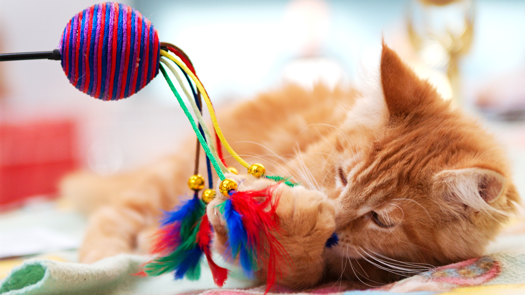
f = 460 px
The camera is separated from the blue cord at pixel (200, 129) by twenty-five centimetres.
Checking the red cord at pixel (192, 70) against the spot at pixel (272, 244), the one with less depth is the spot at pixel (272, 244).
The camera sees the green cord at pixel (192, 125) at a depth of twenty-three centimetres.
